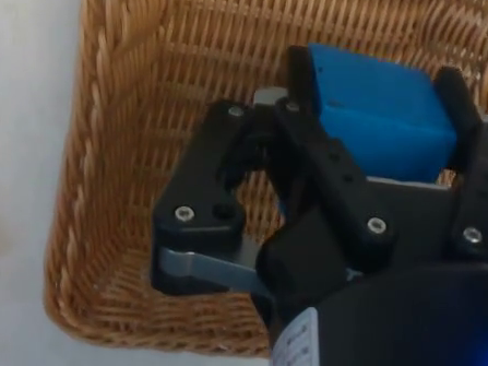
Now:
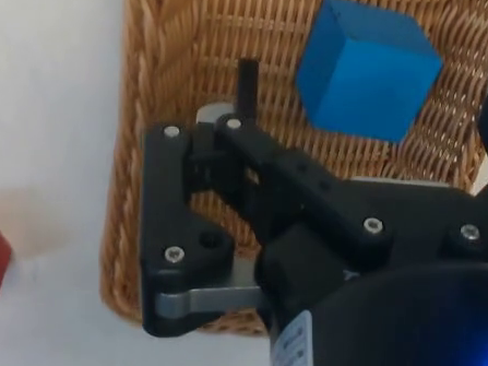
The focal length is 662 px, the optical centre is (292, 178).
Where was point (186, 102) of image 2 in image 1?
[148, 91]
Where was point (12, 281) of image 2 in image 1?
out of view
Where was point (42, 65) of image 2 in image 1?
out of view
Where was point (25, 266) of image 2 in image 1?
out of view
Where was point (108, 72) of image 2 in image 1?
[61, 57]
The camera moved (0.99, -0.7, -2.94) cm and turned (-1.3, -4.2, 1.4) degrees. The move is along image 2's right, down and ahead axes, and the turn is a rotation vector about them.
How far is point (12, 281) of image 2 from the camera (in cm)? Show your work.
Same point in image 1: out of view, so can't triangulate
Depth by eye ≈ 44.3 cm
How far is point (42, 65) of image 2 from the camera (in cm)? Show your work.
Same point in image 1: out of view, so can't triangulate
Depth by eye ≈ 35.9 cm
